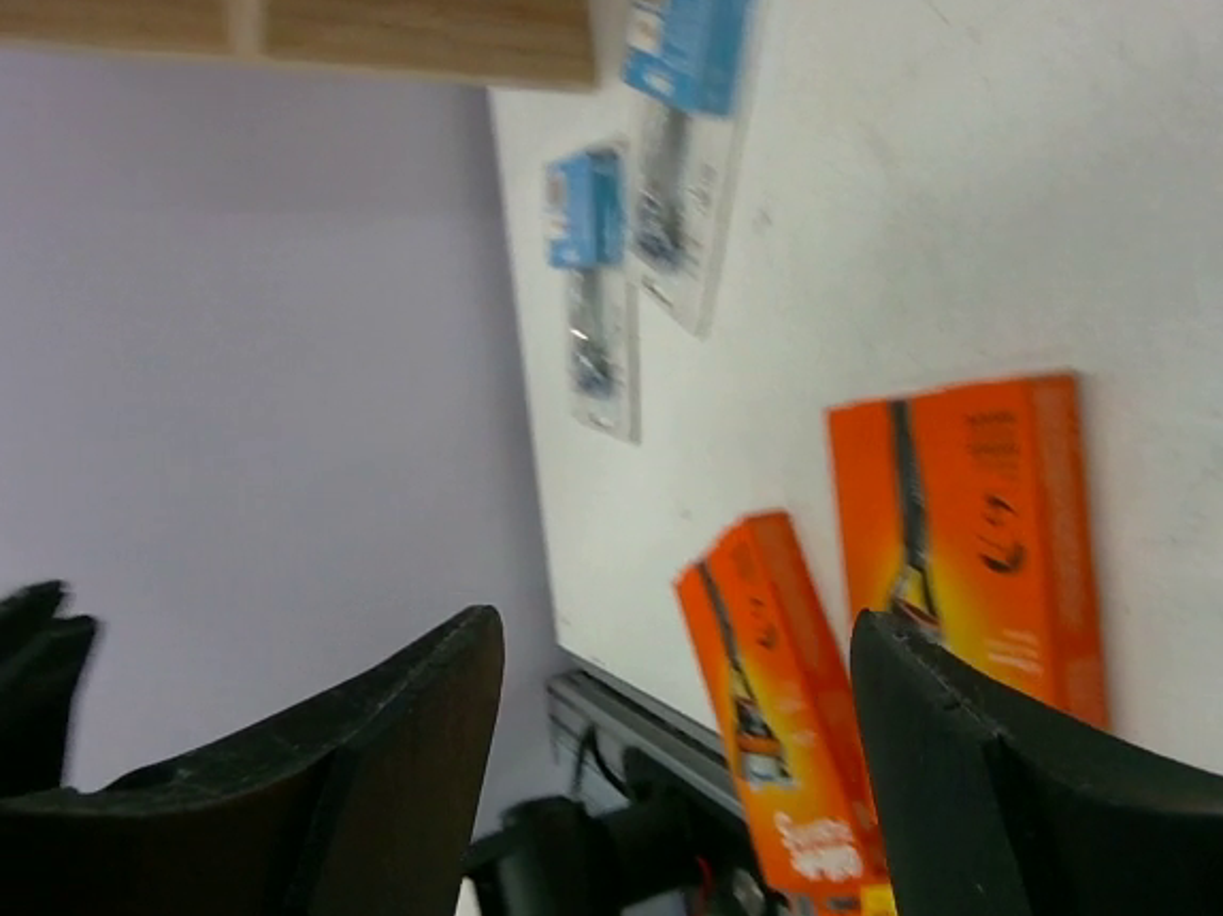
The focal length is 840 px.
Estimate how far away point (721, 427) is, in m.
0.469
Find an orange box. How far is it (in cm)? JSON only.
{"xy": [964, 503], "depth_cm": 28.2}
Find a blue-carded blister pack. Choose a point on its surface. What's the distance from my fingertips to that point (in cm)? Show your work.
Where the fingertips would meet: pixel (661, 612), depth ≈ 14.9 cm
Blue-carded blister pack: pixel (584, 184), depth ≈ 53.3 cm
Forward = object depth - fingertip depth = 53.3 - 14.9 = 38.4 cm
Right of the fingertips ≈ -5.6 cm
Down from the fingertips ≈ -22.4 cm
Total distance = √(forward² + right² + down²) = √(38.4² + (-5.6)² + (-22.4)²) = 44.8 cm
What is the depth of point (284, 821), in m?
0.069
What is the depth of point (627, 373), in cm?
56.5
